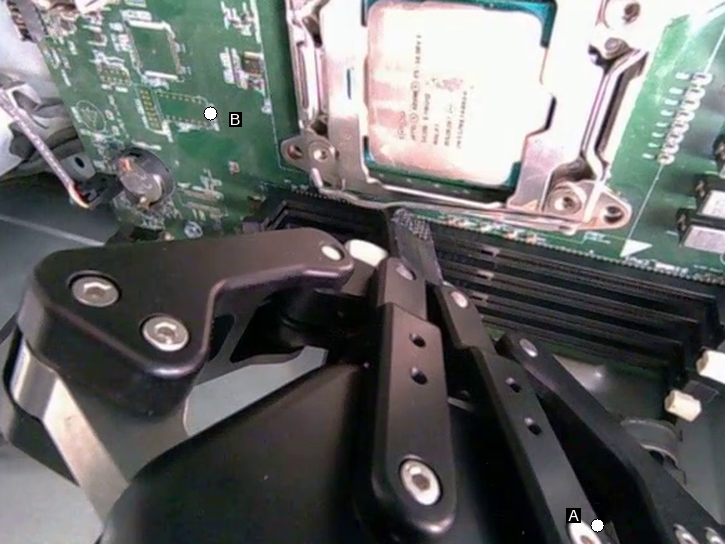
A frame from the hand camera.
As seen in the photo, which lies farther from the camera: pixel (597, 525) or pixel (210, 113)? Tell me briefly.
It's pixel (210, 113).
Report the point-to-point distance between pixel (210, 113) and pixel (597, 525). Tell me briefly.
Best guess: 150mm.
